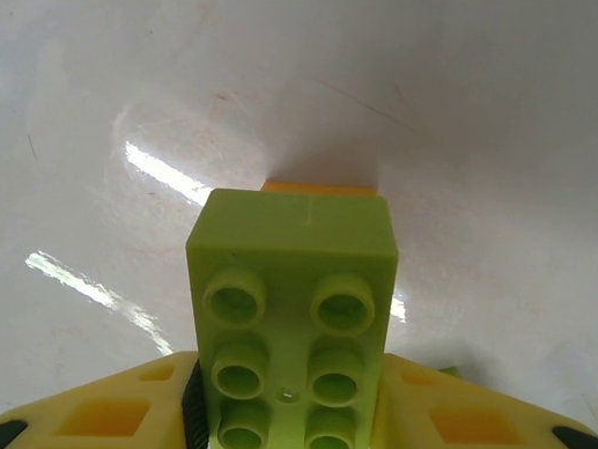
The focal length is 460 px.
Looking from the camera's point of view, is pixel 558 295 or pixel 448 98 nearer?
pixel 448 98

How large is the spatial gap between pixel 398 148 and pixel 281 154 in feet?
0.103

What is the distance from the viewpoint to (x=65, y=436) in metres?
0.060

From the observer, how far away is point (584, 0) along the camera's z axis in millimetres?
98

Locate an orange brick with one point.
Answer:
(318,188)

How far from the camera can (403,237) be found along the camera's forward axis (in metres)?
0.131

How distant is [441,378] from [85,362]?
151mm

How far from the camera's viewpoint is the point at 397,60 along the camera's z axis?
0.358ft

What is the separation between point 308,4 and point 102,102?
64 millimetres

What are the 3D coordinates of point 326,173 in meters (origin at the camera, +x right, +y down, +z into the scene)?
(0.008, -0.014, 0.126)

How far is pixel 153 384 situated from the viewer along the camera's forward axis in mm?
75

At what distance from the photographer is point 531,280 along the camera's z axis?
0.131 metres

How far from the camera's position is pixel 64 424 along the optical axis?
63 mm

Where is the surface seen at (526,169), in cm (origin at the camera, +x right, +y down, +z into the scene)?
(5.8, -1.4, 11.7)

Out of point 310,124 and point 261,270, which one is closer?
point 261,270

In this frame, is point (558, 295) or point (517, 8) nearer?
point (517, 8)

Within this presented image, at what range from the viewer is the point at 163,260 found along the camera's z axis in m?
0.149

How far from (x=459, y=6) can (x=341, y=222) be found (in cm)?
6.3
